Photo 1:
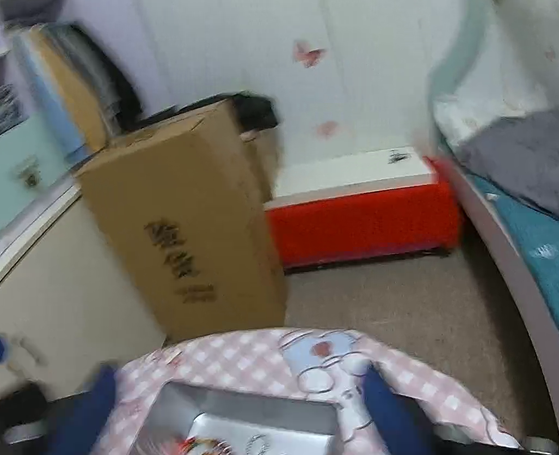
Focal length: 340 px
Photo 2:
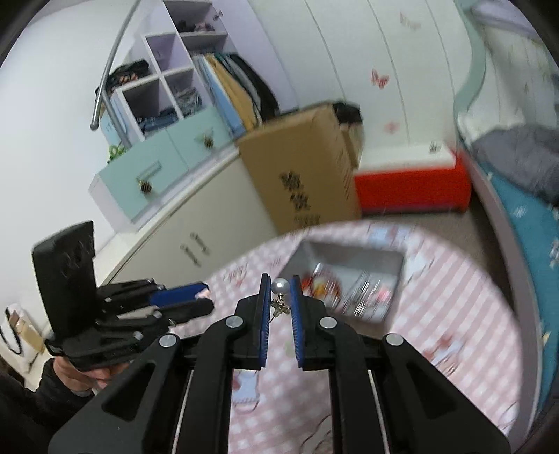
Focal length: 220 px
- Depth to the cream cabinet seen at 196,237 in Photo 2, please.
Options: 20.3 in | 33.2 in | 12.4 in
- 33.2 in
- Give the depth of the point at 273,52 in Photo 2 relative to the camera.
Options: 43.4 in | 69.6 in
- 43.4 in
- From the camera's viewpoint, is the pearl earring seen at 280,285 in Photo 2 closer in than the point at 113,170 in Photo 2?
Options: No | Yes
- Yes
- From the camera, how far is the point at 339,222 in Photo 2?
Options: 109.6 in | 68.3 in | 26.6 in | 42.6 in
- 42.6 in
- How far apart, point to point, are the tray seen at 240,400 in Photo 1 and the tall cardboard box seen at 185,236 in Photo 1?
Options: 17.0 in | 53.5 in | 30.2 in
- 30.2 in
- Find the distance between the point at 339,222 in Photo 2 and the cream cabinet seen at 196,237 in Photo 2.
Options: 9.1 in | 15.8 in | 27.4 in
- 27.4 in
